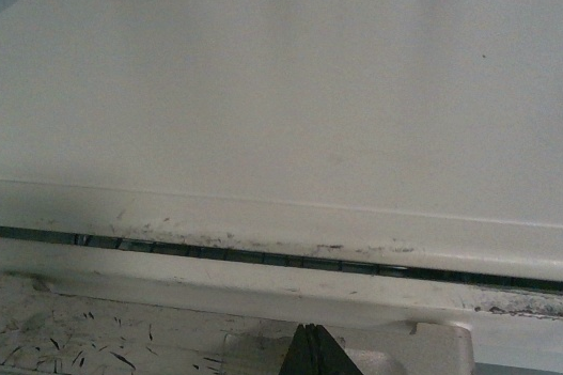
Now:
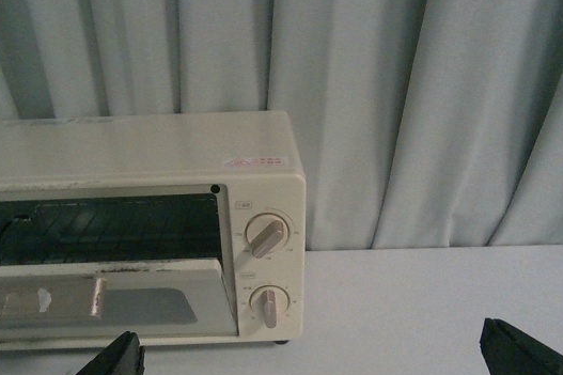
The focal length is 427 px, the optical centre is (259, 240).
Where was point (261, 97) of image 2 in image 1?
out of view
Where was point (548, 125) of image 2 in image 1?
out of view
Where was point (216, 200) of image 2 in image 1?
out of view
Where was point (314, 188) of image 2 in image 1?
out of view
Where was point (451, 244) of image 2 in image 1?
out of view
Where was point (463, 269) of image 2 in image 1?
out of view
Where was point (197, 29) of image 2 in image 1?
out of view
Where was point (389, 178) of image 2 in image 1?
out of view
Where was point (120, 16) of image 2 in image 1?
out of view
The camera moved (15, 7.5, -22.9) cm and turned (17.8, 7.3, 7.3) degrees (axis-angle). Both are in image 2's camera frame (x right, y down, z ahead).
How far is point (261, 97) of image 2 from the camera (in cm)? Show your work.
Same point in image 1: out of view, so can't triangulate
Depth by eye ≈ 49.3 cm
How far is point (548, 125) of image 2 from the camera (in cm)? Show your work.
Same point in image 1: out of view, so can't triangulate
Depth by eye ≈ 47.7 cm
